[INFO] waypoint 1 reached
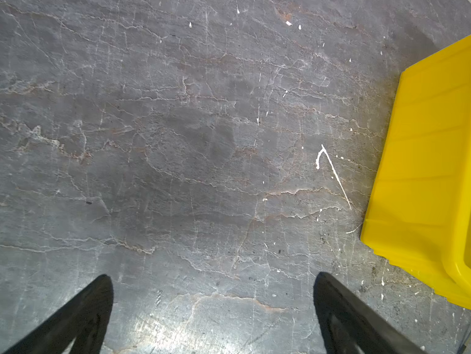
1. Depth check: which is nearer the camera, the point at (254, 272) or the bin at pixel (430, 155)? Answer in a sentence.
I'd say the point at (254, 272).
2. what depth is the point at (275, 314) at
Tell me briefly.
Looks like 182 millimeters.
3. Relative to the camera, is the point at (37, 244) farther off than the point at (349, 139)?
nope
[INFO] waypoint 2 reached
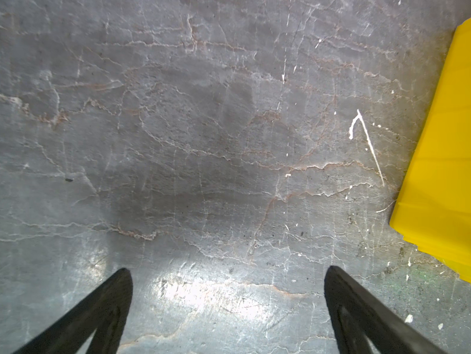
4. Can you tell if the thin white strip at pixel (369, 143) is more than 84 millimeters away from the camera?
yep
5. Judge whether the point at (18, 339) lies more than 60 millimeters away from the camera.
yep
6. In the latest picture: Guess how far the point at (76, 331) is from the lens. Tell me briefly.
63 millimeters, roughly.
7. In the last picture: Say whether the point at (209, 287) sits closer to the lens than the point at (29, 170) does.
nope
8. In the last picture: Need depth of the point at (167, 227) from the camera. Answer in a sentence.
Its depth is about 125 millimeters.
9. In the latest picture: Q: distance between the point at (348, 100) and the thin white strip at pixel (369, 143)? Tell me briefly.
Roughly 41 millimeters in a straight line.
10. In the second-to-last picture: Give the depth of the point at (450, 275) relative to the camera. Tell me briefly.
Depth: 160 millimeters.
